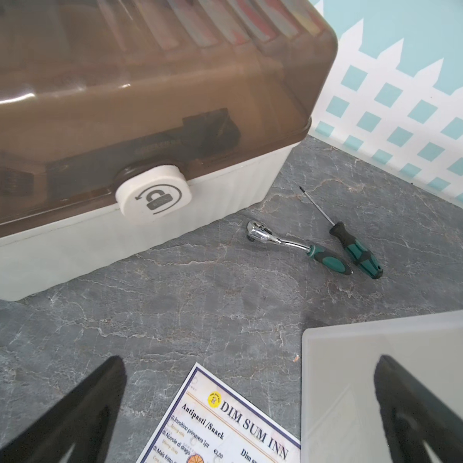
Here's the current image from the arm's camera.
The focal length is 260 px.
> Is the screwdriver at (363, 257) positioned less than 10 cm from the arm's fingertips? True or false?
False
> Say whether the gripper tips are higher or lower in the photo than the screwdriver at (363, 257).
Lower
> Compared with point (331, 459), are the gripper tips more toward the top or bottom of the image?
Top
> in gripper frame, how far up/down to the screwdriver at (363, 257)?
Down 10.7 cm
